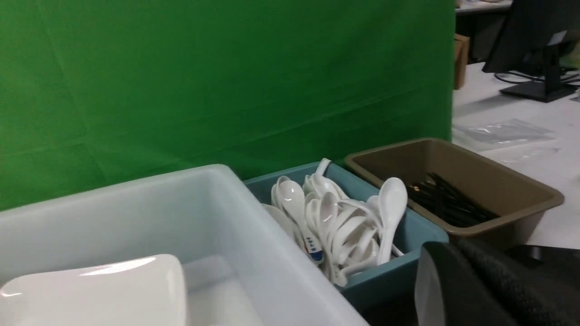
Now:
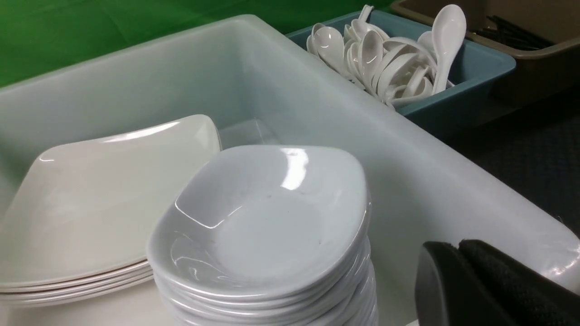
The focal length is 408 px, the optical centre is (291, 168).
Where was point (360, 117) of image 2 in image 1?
[314, 301]
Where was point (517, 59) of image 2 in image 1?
[450, 234]
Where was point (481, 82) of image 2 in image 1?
[418, 257]
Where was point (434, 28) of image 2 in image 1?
[380, 195]
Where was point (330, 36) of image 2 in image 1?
[292, 190]
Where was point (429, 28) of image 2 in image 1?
[377, 192]
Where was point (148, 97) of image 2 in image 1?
[120, 234]
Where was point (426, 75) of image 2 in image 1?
[374, 236]
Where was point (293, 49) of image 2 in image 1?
[261, 213]
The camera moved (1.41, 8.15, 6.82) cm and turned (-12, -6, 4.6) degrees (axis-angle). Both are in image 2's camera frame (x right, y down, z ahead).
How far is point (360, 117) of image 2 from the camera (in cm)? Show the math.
In image 1: (314, 301)
Lens distortion: small
With the camera's turn undone = (314, 301) rotated by (12, 6, -4.6) degrees = (362, 208)
Parallax in y = 208 - 117 = 91 px
Pixels from centre = 208 - 168 = 40 px
Depth = (focal length * move down - pixels from centre * move ahead) / parallax = (408 * 8.15 - 40 * 6.82) / 91 = (3325.2 - 272.8) / 91 = 3052.4 / 91 = 33.5 cm
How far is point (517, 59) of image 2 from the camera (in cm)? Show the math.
In image 1: (450, 234)
Lens distortion: small
With the camera's turn undone = (450, 234) rotated by (12, 6, -4.6) degrees = (501, 134)
Parallax in y = 134 - 59 = 75 px
Pixels from centre = 134 - 168 = -34 px
Depth = (focal length * move down - pixels from centre * move ahead) / parallax = (408 * 8.15 - (-34) * 6.82) / 75 = (3325.2 - (-231.88)) / 75 = 3557.08 / 75 = 47.4 cm
